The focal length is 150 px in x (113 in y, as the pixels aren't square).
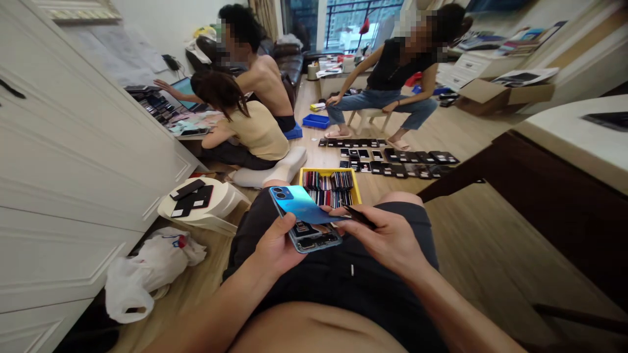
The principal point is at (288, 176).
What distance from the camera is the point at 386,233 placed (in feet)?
0.626

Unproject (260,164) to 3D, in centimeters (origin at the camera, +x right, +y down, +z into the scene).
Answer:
(-18.8, -11.1, 103.4)

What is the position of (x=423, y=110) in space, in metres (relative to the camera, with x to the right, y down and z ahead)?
(0.961, -0.625, 1.085)

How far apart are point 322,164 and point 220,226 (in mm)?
935

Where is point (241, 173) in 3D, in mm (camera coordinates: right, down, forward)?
(-343, -27, 1122)

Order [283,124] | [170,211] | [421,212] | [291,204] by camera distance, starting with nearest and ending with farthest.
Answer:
[291,204], [421,212], [170,211], [283,124]

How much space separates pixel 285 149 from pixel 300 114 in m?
1.095

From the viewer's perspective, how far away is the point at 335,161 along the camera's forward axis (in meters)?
1.273

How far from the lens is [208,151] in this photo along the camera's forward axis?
3.246ft

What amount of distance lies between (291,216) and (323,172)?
2.953ft

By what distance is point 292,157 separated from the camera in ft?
3.362

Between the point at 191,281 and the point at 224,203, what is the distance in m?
0.577

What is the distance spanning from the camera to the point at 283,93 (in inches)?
45.98

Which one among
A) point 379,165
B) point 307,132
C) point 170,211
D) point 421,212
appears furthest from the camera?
point 307,132

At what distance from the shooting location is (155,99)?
3.245 feet

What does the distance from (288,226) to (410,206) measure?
1.325ft

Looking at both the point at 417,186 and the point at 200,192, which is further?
the point at 417,186

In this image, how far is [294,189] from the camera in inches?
12.47

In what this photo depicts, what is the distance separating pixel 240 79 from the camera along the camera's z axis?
1004 millimetres

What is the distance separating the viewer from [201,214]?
66.0 centimetres

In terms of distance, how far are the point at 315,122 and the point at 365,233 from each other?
1638mm

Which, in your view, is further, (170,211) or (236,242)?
(170,211)

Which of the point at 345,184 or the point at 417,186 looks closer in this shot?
the point at 345,184
